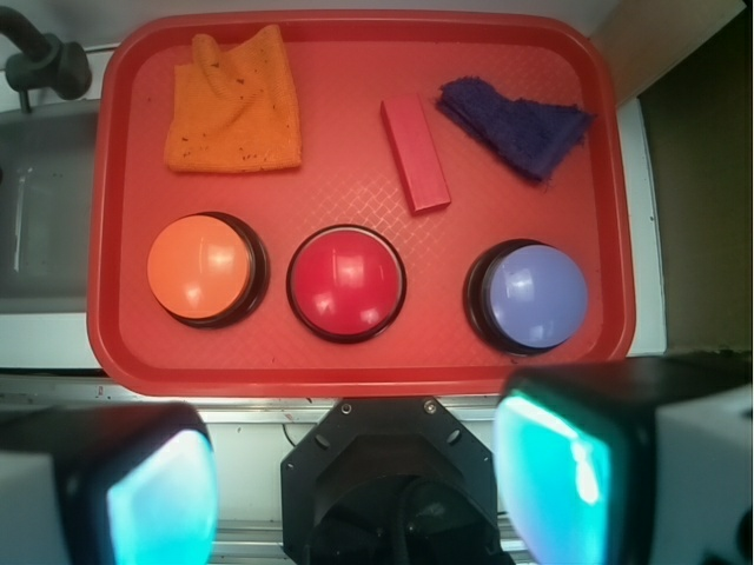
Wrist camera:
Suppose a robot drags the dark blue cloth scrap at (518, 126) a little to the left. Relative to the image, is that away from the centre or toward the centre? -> toward the centre
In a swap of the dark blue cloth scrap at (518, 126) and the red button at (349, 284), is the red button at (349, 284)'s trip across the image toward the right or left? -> right
